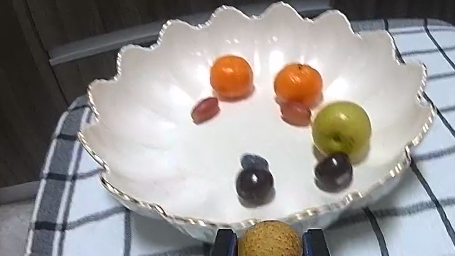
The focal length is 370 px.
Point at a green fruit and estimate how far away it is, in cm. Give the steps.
Pixel: (341, 124)
Edge pixels: (312, 126), (370, 131)
Apparent span = sqrt((370 - 312)^2 + (131 - 126)^2) = 58 px
True span: about 4.6 cm
Distance = focal length * true span / apparent span = 370 * 4.6 / 58 = 29.3 cm
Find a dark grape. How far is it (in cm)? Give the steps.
Pixel: (334, 170)
Edge pixels: (315, 179), (352, 166)
Apparent span = sqrt((352 - 315)^2 + (179 - 166)^2) = 39 px
True span: about 2.9 cm
Distance = focal length * true span / apparent span = 370 * 2.9 / 39 = 27.5 cm
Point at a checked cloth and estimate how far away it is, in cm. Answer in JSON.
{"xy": [452, 252], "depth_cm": 23.9}
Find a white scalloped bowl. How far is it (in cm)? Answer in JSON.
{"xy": [171, 168], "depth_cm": 30.5}
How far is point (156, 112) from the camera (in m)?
0.345
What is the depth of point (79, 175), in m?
0.311
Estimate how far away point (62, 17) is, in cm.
59.9
